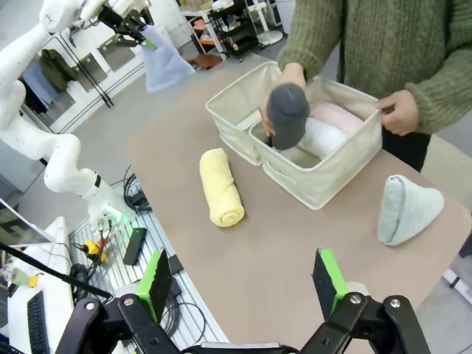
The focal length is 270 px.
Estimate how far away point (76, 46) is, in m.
3.048
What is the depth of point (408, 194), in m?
0.379
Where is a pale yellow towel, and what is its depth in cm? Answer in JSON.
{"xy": [226, 210], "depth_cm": 62.6}
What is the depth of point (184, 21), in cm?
373.8
